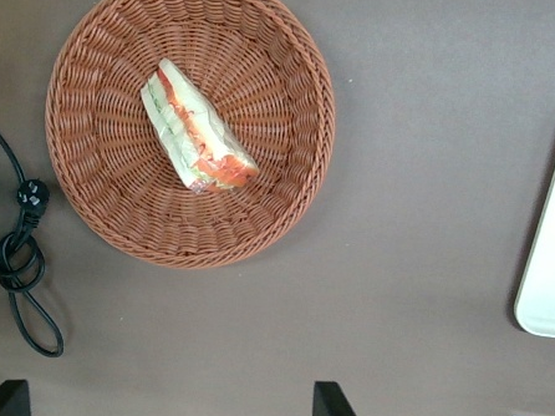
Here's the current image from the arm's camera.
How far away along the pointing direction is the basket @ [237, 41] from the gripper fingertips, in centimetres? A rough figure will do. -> 37
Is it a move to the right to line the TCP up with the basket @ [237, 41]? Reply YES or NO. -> YES
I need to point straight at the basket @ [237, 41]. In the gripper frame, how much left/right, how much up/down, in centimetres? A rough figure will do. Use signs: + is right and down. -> (4, -19)
